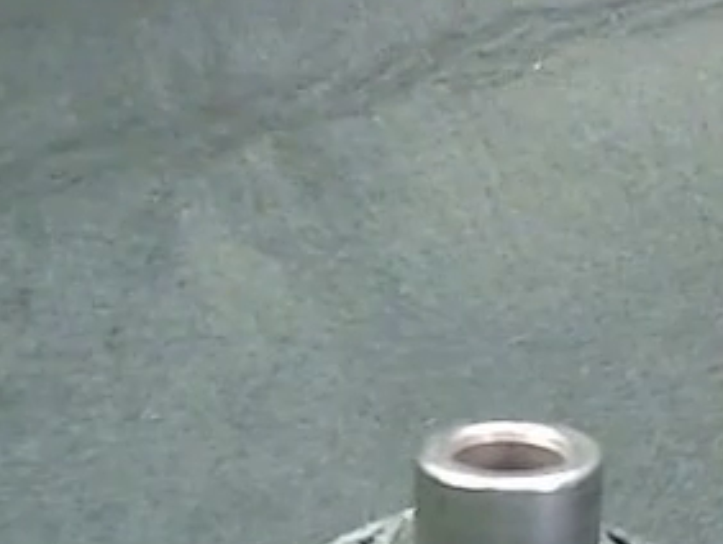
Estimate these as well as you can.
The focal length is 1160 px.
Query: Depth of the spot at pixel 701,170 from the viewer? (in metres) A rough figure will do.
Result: 0.29 m
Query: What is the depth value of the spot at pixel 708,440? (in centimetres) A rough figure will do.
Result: 25 cm
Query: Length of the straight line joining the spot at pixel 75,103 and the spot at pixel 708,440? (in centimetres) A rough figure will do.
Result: 17 cm
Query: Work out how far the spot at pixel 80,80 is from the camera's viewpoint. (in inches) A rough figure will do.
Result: 11 in
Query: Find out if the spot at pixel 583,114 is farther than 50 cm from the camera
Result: No
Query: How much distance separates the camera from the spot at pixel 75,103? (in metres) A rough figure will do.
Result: 0.29 m
